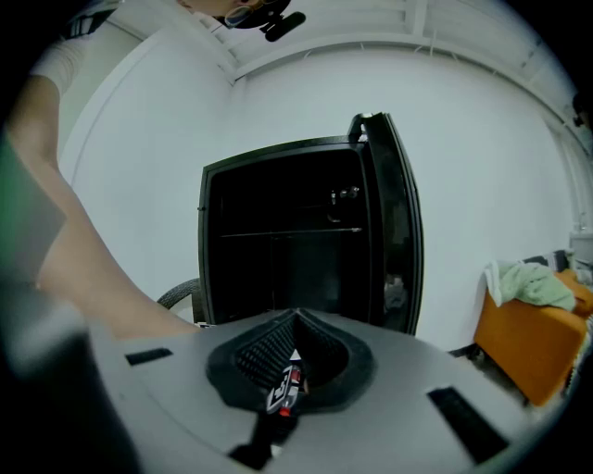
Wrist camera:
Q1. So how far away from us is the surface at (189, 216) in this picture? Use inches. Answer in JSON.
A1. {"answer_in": 30.7}

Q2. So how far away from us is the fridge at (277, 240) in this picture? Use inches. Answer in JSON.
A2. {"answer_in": 21.6}

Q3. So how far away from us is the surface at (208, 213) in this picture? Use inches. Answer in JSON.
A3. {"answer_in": 10.7}

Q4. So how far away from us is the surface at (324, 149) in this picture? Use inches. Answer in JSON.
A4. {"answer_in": 8.8}

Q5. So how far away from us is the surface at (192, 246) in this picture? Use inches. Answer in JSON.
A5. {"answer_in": 31.2}

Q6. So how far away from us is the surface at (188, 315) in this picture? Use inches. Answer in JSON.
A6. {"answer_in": 26.8}

